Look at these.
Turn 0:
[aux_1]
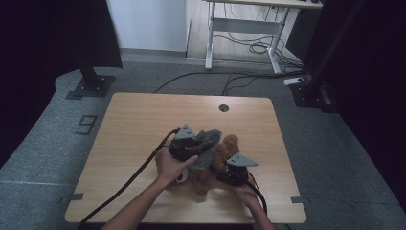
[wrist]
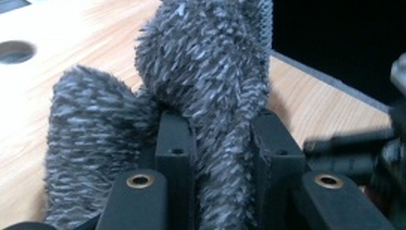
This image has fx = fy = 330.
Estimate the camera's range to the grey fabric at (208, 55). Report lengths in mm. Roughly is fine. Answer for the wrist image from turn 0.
about 103 millimeters
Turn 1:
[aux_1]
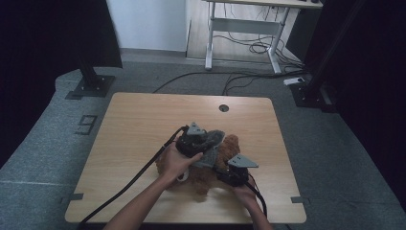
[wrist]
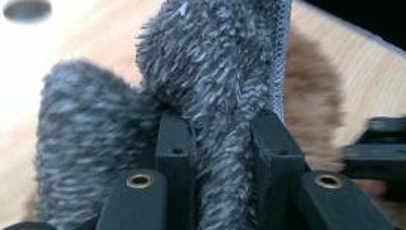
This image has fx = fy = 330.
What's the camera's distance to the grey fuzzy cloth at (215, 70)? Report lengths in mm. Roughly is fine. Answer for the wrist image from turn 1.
about 102 millimeters
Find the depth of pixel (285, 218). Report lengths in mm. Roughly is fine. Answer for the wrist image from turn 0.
about 84 millimeters
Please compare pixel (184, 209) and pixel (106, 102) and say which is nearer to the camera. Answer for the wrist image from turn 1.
pixel (184, 209)
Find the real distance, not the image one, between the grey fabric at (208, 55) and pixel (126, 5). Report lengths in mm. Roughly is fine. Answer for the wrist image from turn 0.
about 454 millimeters
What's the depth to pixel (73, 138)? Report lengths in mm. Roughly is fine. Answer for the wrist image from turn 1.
about 102 millimeters
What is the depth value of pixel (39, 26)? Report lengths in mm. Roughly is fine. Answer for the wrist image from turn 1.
about 341 millimeters
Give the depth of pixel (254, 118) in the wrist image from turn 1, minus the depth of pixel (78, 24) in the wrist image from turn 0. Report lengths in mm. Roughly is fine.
-350 millimeters
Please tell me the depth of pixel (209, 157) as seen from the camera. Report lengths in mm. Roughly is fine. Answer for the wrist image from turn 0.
about 96 millimeters
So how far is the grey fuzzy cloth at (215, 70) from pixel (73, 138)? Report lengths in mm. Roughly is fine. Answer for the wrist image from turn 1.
about 50 millimeters
